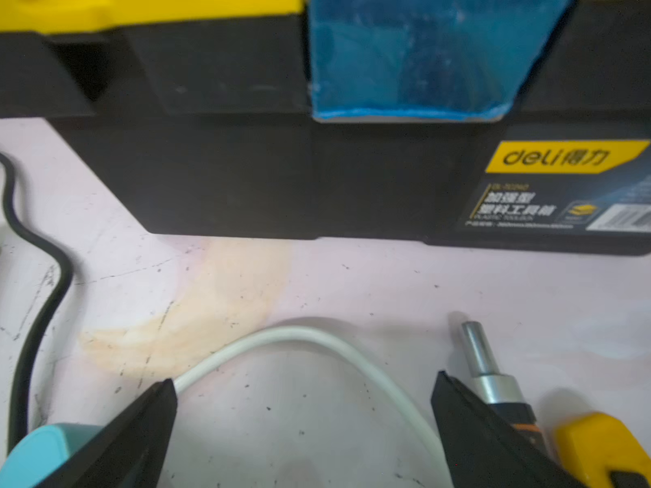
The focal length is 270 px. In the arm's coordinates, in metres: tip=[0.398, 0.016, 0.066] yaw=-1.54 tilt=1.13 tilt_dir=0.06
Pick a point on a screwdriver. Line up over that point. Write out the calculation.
Screwdriver: pixel (496, 387)
Spot straight below the gripper: (308, 417)
Gap right in the image ≈ 0.081 m
Gap up in the image ≈ 0.008 m
Image right, in the arm's axes = (cos(yaw), sin(yaw)) = (cos(-1.54), sin(-1.54)) = (0.031, -1.000)
Image up, in the arm's axes = (-sin(yaw), cos(yaw)) = (1.000, 0.031)
Move = gap right × image right + gap up × image up = 0.081 × (0.031, -1.000) + 0.008 × (1.000, 0.031) = (0.011, -0.081) m
Target = tip + move = (0.398, 0.016) + (0.011, -0.081) = (0.409, -0.065) m
Distance to move = √(0.011² + (-0.081)²) = 0.082 m
Already lined up (within 0.02 m)? 0.082 ≥ 0.02, so no
